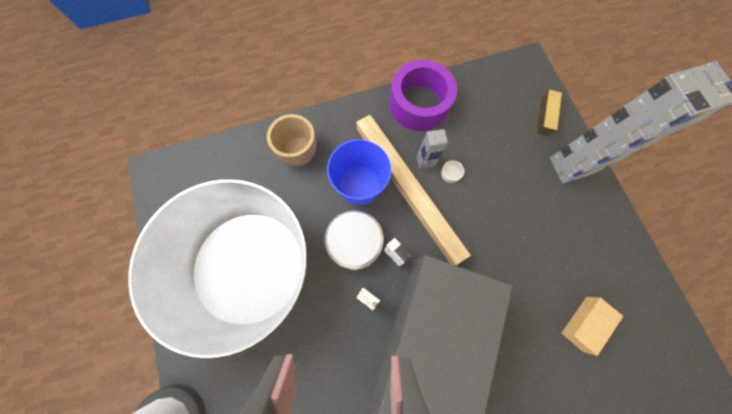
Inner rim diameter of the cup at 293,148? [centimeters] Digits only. 6.1
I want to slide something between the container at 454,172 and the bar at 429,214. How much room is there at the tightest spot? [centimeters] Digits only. 4.6
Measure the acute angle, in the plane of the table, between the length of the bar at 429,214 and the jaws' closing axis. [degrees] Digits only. 57
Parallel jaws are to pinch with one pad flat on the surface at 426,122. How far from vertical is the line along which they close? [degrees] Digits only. 90
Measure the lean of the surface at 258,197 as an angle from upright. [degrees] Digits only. 12
